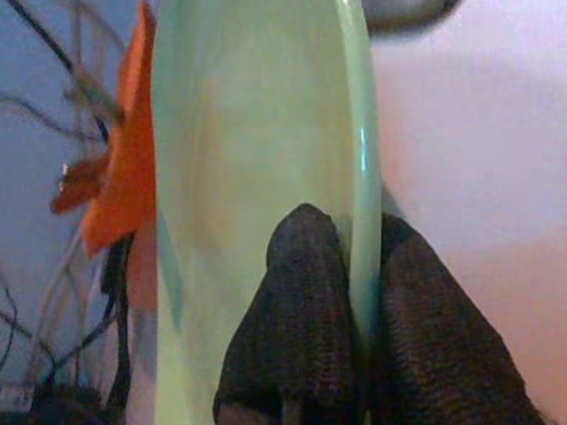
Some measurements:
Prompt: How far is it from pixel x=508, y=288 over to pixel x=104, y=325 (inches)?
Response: The segment joining pixel x=508, y=288 and pixel x=104, y=325 has a length of 20.9 in.

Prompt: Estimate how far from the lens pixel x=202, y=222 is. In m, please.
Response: Pixel x=202, y=222 appears at a camera distance of 0.221 m.

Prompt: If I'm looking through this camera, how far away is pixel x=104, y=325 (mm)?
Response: The estimated depth of pixel x=104, y=325 from the camera is 562 mm.

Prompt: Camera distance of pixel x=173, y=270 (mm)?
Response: Pixel x=173, y=270 is at a depth of 248 mm.

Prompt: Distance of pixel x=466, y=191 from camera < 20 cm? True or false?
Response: true

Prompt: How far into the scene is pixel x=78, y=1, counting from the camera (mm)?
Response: The camera is separated from pixel x=78, y=1 by 489 mm.

